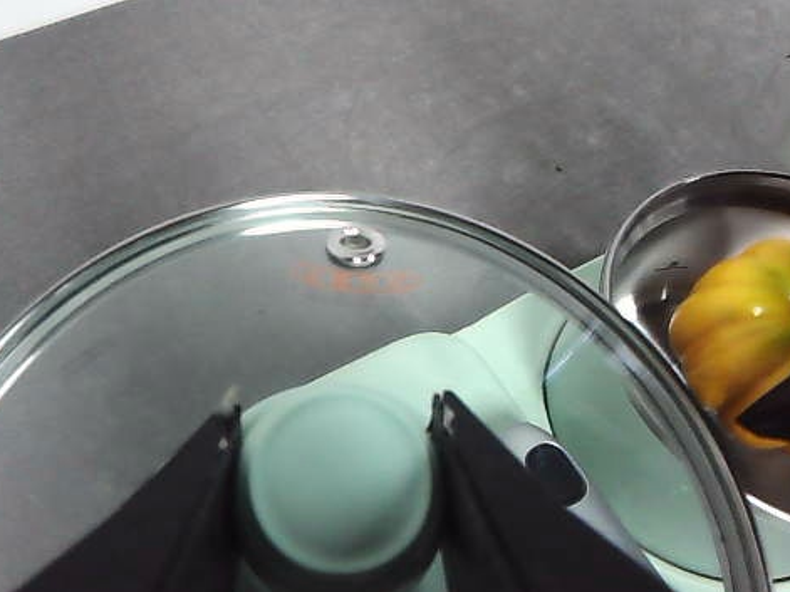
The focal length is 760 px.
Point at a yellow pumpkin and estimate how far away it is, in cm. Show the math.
Position in the image: (745, 327)
Edges: (741, 436), (783, 241)
Size in the image = √((783 - 741)² + (436 - 241)²) = 199 px
True size ≈ 7.7 cm
Distance from the camera = focal length × true size / size in the image = 760 × 7.7 / 199 = 29.4 cm
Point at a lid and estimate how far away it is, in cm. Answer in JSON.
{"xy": [398, 299], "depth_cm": 17.0}
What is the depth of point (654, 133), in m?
0.537
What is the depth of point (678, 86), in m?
0.562
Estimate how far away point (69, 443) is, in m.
0.145
